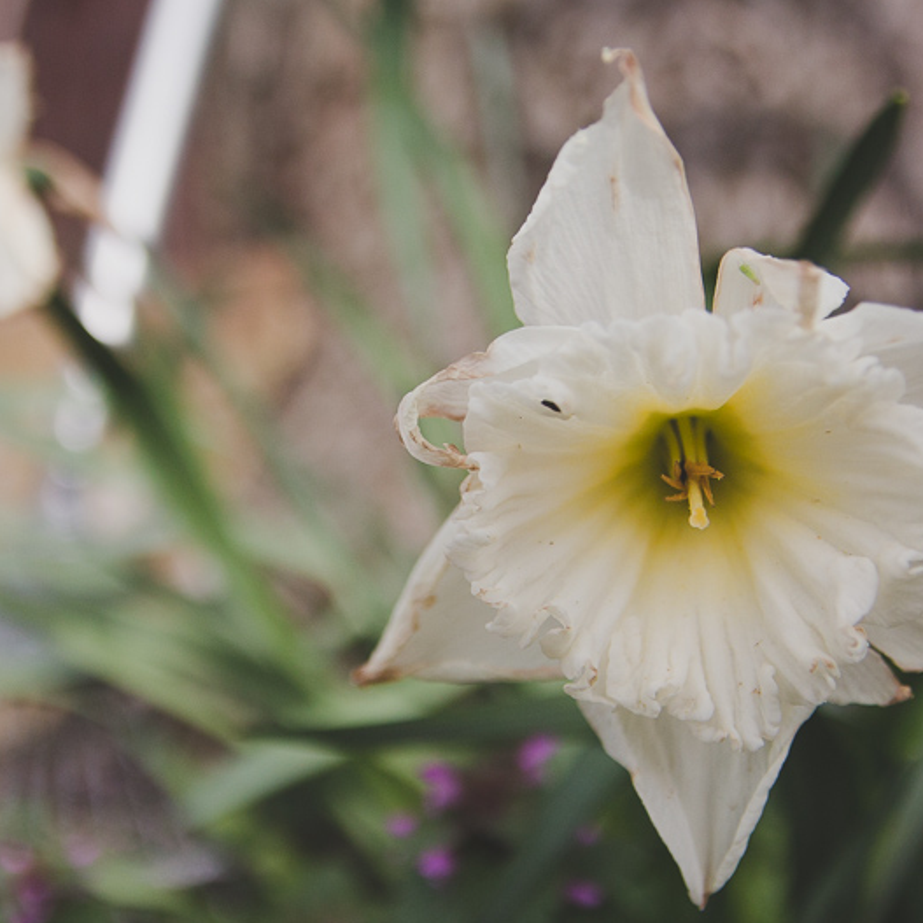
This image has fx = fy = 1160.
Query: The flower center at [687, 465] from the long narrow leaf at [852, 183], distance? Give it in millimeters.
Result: 54
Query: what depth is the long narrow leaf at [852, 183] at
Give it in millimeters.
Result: 161
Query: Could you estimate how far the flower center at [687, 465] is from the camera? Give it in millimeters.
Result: 138
